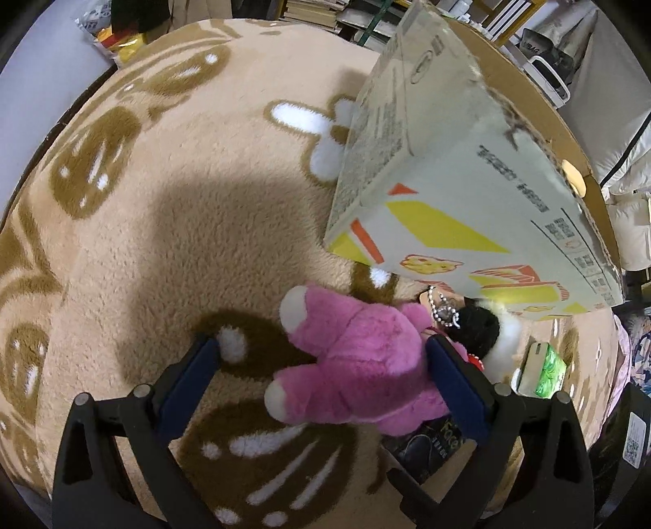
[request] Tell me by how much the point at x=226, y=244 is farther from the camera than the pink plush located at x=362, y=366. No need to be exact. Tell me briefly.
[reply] About 33 millimeters further away.
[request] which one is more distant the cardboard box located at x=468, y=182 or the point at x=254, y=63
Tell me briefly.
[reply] Probably the point at x=254, y=63.
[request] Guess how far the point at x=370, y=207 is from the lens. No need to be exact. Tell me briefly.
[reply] 84 millimeters, roughly.
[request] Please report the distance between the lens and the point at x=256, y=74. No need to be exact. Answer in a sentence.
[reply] Its depth is about 160 millimeters.
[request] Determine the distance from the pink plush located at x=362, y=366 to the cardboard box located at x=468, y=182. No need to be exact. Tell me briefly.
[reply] Looks like 73 millimeters.
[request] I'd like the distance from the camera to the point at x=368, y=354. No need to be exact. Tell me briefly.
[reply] Roughly 90 millimeters from the viewpoint.
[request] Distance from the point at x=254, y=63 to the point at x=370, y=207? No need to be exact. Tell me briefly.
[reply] Straight line: 195 millimeters.
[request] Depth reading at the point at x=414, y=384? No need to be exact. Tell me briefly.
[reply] Estimated at 92 millimeters.
